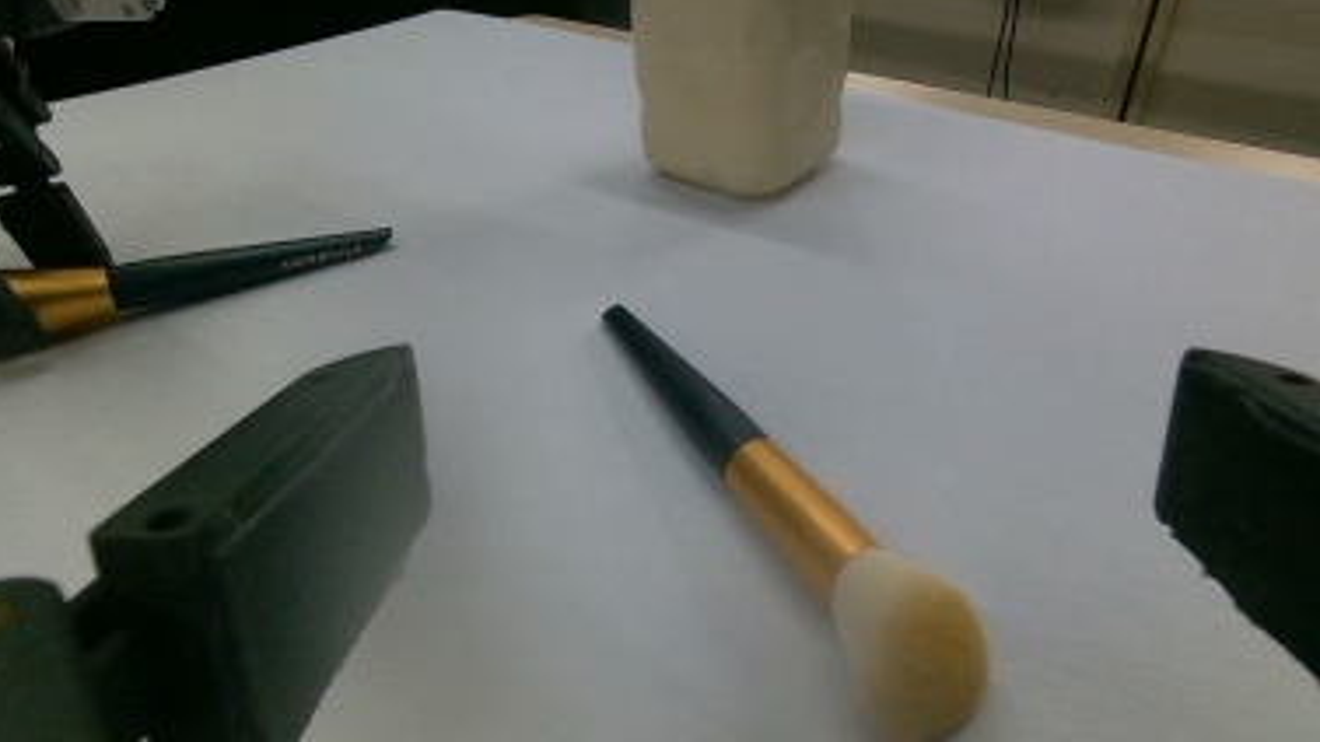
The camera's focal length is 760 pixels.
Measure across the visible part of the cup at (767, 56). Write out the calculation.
Actual size ≈ 9.5 cm
Edge pixels: (635, 56), (845, 56)
Size in pixels = 845 − 635 = 210 px
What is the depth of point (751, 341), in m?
0.265
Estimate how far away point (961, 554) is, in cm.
18.9
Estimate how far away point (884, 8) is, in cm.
149.9
